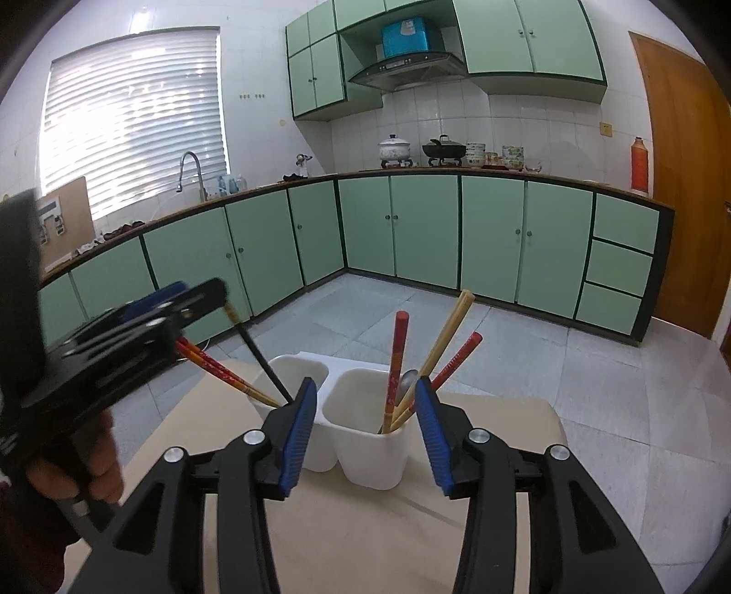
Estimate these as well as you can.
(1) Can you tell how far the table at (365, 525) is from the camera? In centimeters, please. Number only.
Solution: 22.1
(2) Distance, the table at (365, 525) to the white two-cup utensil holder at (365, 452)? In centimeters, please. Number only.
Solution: 9.9
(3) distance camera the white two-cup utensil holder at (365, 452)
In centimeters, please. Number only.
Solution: 21.2
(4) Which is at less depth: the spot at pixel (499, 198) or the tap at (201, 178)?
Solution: spot at pixel (499, 198)
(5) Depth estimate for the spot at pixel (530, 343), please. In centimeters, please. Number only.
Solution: 120.5
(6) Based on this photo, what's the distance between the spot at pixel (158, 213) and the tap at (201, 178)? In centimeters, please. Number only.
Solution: 37.6
